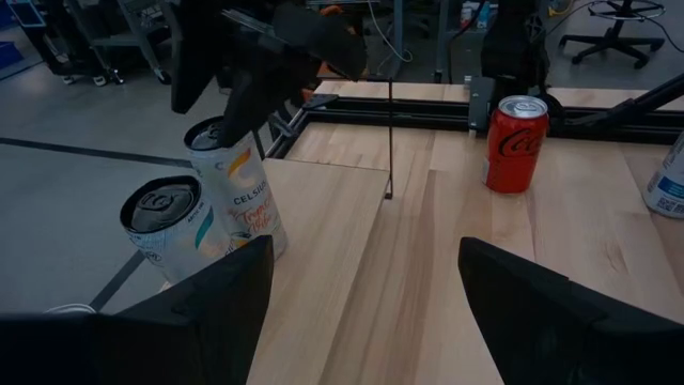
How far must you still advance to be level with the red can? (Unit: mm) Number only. 315
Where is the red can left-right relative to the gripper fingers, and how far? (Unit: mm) right by 195
